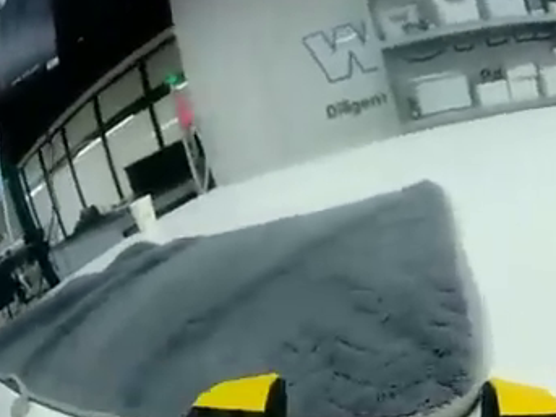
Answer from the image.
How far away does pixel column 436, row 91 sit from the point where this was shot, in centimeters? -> 207.6 centimeters
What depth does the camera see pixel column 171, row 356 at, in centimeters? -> 21.1 centimeters
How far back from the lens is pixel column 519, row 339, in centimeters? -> 11.4 centimeters
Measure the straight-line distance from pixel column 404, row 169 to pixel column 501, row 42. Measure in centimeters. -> 250.2 centimeters
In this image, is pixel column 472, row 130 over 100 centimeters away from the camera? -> no
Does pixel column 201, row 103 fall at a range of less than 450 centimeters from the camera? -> yes
